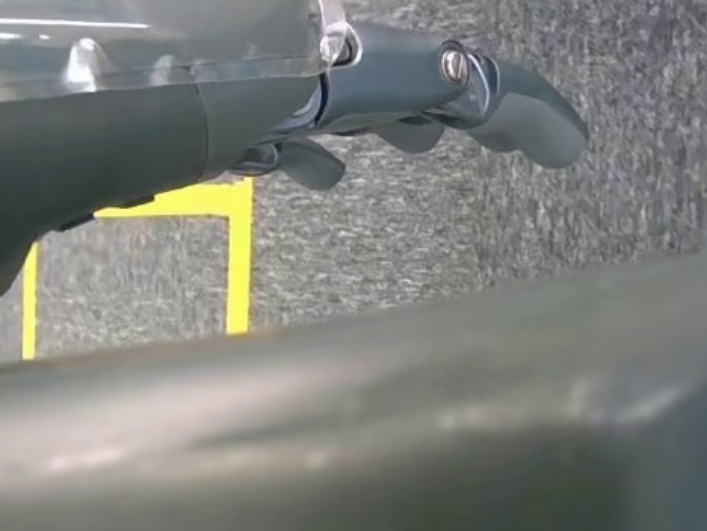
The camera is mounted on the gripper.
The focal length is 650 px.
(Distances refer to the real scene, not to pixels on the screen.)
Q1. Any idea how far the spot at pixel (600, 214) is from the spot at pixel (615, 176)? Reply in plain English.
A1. Roughly 2.2 centimetres in a straight line.

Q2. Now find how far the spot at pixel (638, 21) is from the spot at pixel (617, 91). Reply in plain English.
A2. It comes to 3.8 centimetres.

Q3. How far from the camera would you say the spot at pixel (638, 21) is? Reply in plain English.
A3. Somewhere near 34.9 centimetres.

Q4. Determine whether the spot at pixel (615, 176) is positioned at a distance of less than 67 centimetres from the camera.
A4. yes

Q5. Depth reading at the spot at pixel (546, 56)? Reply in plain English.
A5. The camera is 38.3 centimetres from the spot at pixel (546, 56).

